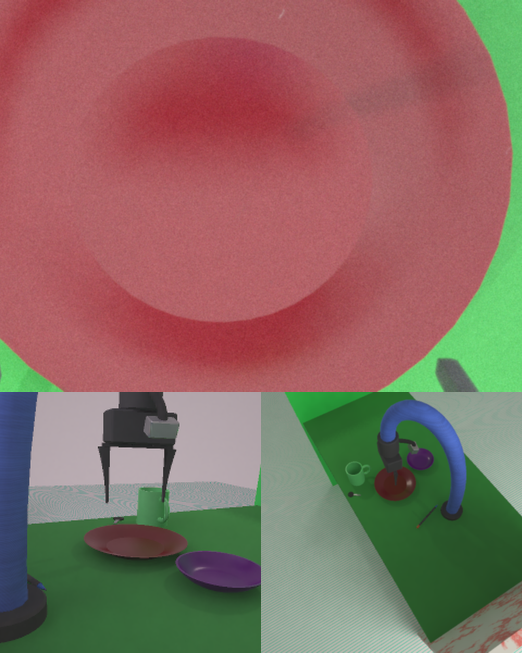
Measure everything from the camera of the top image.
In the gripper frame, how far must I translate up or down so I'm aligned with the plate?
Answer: up 1.5 cm
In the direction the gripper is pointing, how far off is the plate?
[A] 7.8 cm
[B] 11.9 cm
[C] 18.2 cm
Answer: A
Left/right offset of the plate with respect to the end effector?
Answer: right 0.2 cm
